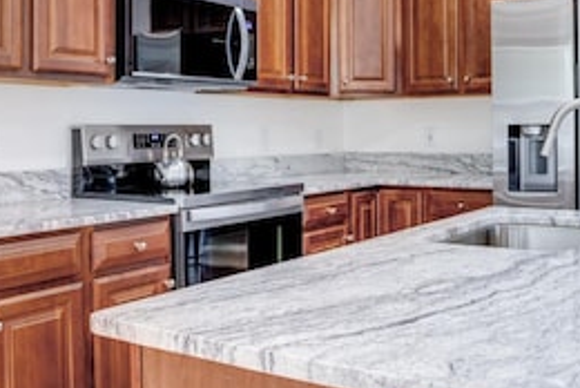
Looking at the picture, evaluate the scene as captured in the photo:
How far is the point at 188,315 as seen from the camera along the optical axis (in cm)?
109

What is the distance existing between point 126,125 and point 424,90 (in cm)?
165

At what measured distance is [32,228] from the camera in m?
2.27

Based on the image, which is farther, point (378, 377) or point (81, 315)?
point (81, 315)

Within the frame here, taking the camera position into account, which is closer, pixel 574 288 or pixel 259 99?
pixel 574 288

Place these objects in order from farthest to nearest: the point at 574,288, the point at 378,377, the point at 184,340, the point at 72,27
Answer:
the point at 72,27
the point at 574,288
the point at 184,340
the point at 378,377

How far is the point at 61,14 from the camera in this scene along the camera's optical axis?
267cm

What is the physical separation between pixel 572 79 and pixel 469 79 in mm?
734

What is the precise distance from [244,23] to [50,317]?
1.52 meters

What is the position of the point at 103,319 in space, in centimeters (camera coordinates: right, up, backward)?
(-26, -17, -109)

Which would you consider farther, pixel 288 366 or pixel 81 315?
pixel 81 315

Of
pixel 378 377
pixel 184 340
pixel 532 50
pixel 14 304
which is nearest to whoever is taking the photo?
pixel 378 377

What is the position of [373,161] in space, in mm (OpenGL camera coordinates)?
(536, 208, -4599)

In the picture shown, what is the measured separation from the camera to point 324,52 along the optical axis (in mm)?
3984

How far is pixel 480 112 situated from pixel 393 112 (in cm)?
58

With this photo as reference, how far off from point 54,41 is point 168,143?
34.2 inches

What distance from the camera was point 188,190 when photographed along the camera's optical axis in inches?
125

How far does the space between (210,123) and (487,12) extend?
157 centimetres

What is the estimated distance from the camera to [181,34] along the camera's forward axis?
302 centimetres

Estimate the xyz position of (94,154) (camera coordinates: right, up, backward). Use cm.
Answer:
(-79, 17, -313)

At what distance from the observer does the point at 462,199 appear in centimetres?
368

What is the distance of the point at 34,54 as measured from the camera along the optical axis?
2593 mm

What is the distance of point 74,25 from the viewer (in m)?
2.72
